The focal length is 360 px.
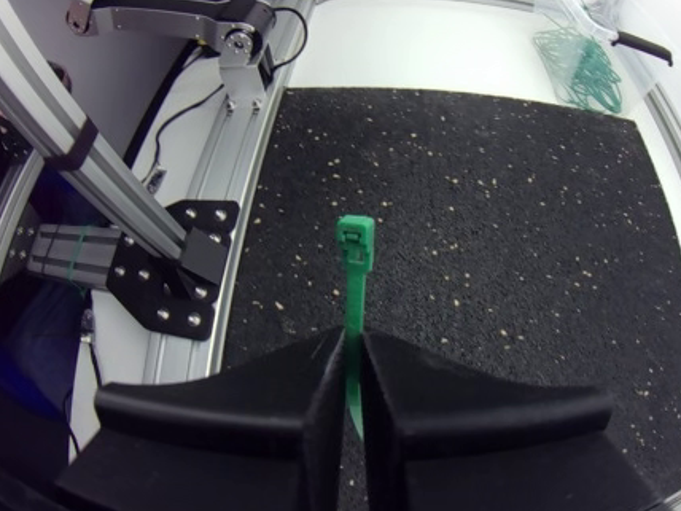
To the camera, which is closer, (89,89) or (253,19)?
(253,19)

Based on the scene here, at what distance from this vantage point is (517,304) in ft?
1.14

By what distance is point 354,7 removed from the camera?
62.0 centimetres

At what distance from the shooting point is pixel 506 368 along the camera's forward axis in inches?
12.69

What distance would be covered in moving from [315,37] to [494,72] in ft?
1.07

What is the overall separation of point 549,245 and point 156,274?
44.4 cm

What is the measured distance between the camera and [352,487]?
293 millimetres

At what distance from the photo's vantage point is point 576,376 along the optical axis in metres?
0.31

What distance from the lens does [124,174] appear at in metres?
0.22

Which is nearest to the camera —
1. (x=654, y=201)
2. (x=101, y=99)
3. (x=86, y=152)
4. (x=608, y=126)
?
(x=86, y=152)

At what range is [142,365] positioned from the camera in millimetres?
368

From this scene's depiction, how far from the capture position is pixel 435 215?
39.6 centimetres

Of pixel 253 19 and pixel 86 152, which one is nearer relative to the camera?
pixel 86 152

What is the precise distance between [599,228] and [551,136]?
0.497 ft

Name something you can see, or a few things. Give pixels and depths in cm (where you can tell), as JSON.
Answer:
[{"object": "mat", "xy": [500, 209], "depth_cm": 39.1}, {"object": "tie", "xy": [357, 273]}]

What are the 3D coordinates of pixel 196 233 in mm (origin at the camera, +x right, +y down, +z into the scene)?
(-139, -20, 329)

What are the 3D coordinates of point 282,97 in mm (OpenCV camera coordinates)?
(-88, -232, 497)

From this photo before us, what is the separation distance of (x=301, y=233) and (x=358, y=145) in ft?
0.46
